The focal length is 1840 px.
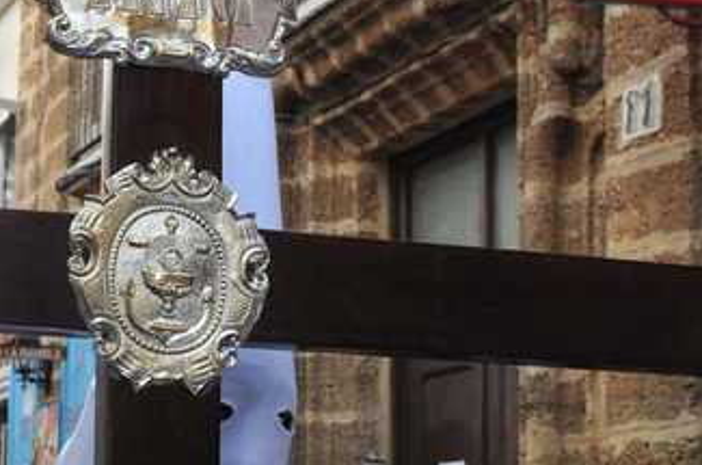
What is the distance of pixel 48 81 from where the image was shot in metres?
14.3

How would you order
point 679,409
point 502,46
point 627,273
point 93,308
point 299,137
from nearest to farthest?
point 93,308 → point 627,273 → point 679,409 → point 502,46 → point 299,137

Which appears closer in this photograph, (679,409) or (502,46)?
(679,409)

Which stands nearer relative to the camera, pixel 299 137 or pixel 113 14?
pixel 113 14

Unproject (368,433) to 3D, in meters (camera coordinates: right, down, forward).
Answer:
(0.08, 0.94, 8.72)

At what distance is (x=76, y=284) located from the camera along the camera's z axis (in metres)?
1.93

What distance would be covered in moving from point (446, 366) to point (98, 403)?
6.27 metres

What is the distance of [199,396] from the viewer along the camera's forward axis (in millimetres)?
1960

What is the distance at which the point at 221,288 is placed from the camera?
1.98 m

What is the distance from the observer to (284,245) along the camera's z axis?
82.4 inches

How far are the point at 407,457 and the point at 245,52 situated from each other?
6.75 metres

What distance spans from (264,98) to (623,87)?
13.4 ft

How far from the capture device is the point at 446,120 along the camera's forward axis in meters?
8.36

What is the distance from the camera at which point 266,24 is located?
6.74 ft

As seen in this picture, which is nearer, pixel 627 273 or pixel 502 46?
pixel 627 273

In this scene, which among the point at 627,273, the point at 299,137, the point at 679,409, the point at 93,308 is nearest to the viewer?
the point at 93,308

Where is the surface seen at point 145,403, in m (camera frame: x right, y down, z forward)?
(-0.22, 0.18, 1.94)

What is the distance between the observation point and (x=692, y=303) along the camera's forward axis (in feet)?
7.75

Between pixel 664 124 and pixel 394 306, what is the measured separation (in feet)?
12.9

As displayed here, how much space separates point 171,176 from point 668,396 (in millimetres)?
4003

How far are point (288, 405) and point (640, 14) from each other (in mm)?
4147

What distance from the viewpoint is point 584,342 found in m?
2.26

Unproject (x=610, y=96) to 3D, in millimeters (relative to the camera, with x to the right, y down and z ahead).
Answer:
(851, -450, 6233)
